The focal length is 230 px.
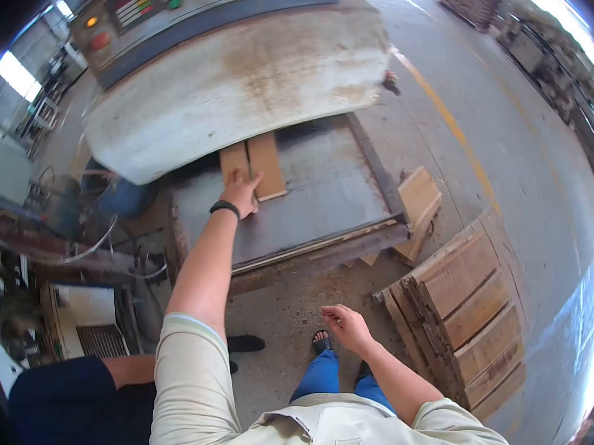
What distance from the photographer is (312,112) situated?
0.55 m

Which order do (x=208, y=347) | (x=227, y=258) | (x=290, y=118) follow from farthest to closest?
(x=290, y=118), (x=227, y=258), (x=208, y=347)

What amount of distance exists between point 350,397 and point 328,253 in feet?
1.49

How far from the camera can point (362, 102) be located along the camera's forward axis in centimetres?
56.0

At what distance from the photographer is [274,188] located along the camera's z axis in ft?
2.05

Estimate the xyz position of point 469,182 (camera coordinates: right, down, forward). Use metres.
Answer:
(1.390, -0.350, 1.443)

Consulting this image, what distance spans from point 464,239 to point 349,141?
2.997ft

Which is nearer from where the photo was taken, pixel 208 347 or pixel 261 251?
pixel 208 347

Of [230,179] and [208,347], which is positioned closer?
[208,347]

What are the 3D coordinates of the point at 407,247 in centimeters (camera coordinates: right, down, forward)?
(65.1, 14.2, 122.9)

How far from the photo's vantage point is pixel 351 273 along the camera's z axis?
4.453ft

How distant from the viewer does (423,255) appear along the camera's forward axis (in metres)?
1.34

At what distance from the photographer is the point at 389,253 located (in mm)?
1292

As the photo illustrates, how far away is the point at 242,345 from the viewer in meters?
1.29

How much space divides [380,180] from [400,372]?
0.50 meters

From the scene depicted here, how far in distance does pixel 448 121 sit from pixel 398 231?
1.72m

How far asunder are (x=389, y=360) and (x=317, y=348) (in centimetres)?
96.6

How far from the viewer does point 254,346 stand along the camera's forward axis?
128.4cm

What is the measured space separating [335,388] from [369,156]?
827mm

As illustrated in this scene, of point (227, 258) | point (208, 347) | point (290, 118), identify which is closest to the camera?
point (208, 347)

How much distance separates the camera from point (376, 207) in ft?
1.94

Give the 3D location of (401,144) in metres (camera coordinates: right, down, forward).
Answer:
(0.782, -0.605, 1.539)

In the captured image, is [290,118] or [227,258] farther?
[290,118]
